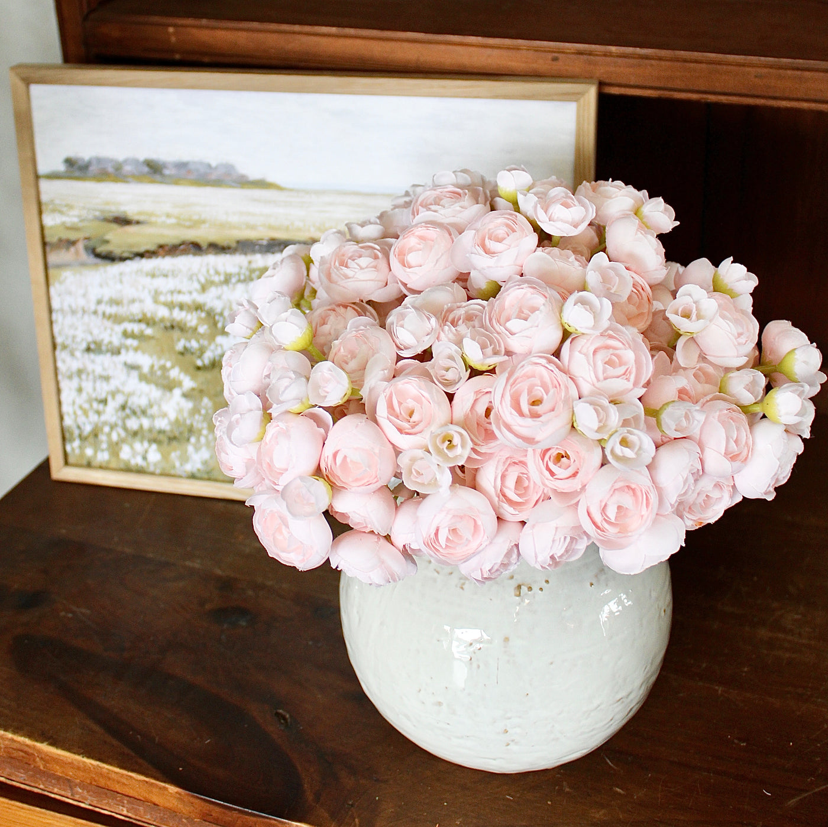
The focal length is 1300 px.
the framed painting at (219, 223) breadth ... 13.5 inches
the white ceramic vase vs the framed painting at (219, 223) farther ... the framed painting
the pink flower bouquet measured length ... 12.0 inches
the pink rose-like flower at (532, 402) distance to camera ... 24.5 inches
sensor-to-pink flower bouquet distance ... 24.5 inches
